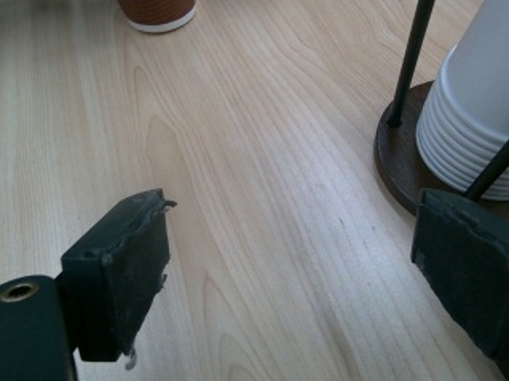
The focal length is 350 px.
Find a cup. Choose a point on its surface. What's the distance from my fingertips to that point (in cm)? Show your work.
Where the fingertips would meet: at (289, 211), depth ≈ 11.2 cm
Cup: at (157, 16), depth ≈ 28.4 cm
Ahead = object depth - fingertip depth = 28.4 - 11.2 = 17.2 cm
Right of the fingertips ≈ -9.5 cm
Down from the fingertips ≈ -15.0 cm
Total distance = sqrt(ahead^2 + right^2 + down^2) = sqrt(17.2^2 + (-9.5)^2 + (-15.0)^2) = 24.7 cm
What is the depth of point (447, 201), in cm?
8.6
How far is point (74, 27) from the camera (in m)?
0.31
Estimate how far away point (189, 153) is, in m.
0.23
